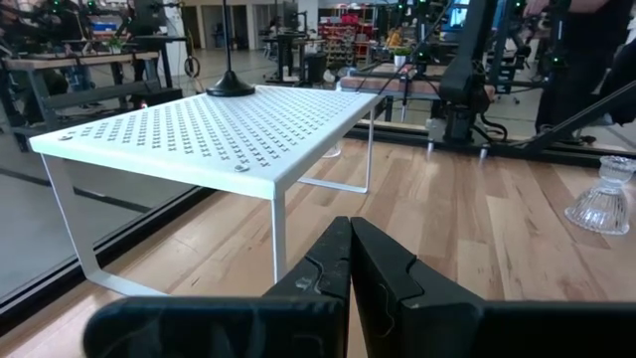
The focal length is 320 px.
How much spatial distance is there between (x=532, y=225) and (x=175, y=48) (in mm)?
4534

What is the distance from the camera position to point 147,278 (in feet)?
1.126

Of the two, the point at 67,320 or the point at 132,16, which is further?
the point at 132,16

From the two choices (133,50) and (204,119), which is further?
(133,50)

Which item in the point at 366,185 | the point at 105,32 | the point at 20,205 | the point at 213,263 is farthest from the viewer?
the point at 105,32

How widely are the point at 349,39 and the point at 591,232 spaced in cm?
484.8

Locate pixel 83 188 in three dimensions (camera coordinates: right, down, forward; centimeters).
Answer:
(-178.5, 4.7, 240.9)

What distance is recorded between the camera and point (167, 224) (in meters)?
0.439

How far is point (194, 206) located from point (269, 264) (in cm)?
18.6

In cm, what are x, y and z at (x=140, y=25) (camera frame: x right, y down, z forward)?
(-201.7, -176.2, 358.1)

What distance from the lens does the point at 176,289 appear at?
33.0 cm

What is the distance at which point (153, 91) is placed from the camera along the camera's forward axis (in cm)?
341.3

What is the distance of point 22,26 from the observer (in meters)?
2.715

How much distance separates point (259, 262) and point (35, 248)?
2041 mm

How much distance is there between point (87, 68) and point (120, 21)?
2.145 ft

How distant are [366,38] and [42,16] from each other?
12.273 ft

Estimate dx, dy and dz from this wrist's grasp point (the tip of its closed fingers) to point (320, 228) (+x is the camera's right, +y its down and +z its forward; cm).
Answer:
(-1.0, 4.3, 32.8)

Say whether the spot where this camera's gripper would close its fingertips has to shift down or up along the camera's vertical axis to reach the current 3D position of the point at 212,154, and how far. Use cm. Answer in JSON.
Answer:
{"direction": "up", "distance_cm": 4.0}

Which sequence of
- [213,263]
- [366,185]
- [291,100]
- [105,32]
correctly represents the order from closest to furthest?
[213,263], [291,100], [366,185], [105,32]

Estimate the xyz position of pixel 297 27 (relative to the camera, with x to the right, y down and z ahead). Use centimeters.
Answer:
(-33.5, -230.3, 477.0)

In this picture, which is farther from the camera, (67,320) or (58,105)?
(58,105)

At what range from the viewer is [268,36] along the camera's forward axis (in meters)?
4.765

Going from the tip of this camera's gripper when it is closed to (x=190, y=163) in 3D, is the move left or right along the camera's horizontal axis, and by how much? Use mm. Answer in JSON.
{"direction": "left", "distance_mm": 101}

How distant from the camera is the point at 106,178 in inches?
101.89

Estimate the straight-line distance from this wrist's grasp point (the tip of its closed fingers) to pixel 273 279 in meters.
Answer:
0.257

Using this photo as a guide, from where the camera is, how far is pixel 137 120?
1.054 ft

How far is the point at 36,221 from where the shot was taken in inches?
77.97
